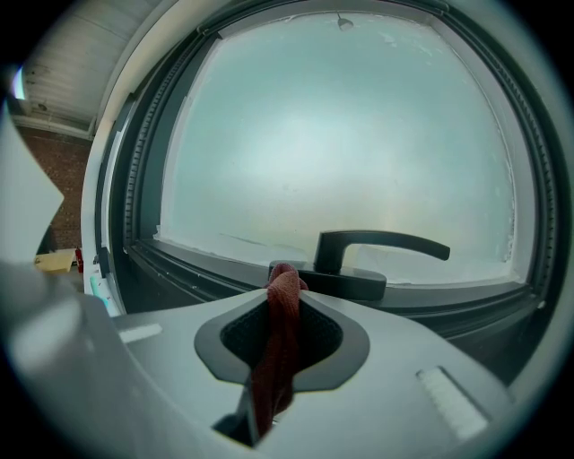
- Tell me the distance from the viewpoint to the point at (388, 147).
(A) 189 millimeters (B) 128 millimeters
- B
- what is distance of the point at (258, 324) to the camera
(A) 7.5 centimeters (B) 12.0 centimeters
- A
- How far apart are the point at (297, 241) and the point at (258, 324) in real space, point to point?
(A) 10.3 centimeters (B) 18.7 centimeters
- A
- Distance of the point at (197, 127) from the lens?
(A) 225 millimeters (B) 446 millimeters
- A
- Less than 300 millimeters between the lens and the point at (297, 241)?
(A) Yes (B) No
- A
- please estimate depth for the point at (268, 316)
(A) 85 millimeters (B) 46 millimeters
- A
